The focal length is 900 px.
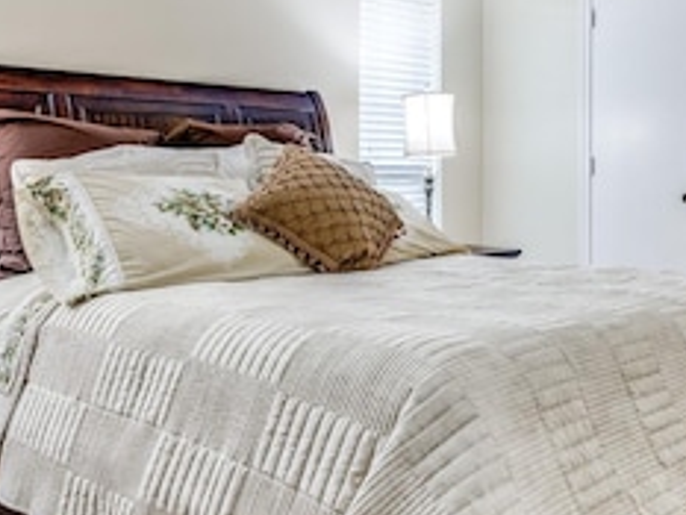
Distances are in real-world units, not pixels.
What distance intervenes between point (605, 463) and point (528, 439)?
192 millimetres

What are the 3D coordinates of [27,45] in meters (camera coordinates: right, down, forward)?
(-1.14, -0.79, 3.43)

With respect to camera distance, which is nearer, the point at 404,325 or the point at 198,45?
the point at 404,325

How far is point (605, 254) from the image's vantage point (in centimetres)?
464

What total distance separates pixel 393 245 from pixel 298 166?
404 mm

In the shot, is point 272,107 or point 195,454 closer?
point 195,454

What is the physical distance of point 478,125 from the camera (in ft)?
16.9

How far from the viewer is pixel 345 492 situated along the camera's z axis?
1499 mm

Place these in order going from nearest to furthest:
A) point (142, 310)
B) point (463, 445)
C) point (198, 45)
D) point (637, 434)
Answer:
point (463, 445) < point (637, 434) < point (142, 310) < point (198, 45)

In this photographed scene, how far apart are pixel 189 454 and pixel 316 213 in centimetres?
107

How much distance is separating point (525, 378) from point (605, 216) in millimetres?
3246

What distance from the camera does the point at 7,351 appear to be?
2438mm

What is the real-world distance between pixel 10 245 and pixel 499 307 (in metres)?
1.65

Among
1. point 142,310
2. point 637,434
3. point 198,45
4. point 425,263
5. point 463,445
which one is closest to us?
point 463,445

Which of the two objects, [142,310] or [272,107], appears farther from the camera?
[272,107]

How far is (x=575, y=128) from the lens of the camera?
15.4ft

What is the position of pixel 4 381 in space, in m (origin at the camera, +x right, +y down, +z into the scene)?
(-0.83, 0.30, 2.42)

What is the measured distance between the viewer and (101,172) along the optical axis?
2.71 metres

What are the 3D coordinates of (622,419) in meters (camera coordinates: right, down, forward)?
(0.53, 0.30, 1.68)

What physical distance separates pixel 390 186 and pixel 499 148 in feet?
2.49

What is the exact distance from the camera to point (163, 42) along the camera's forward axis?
3.79 metres

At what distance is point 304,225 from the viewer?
2708mm

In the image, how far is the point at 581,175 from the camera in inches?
185
